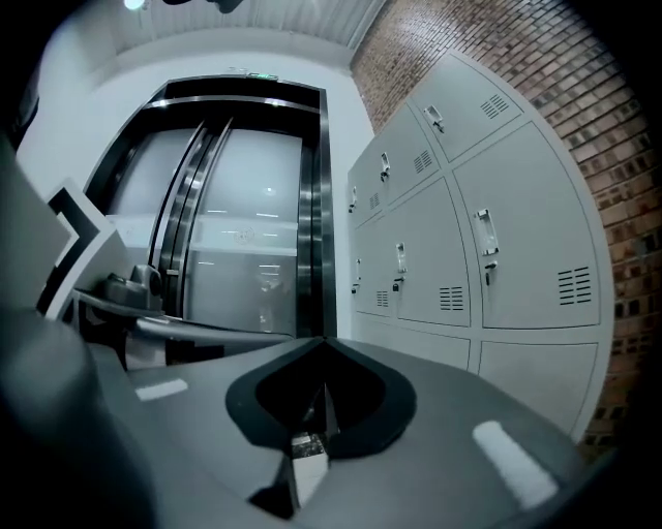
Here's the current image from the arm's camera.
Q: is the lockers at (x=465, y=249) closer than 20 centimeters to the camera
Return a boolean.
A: false
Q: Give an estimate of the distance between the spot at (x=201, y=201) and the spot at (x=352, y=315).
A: 119.1 centimeters
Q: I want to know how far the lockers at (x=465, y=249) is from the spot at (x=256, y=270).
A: 96.9 centimeters
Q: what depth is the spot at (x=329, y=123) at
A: 109.5 centimeters
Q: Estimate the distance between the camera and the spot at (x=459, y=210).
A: 32.6 centimeters
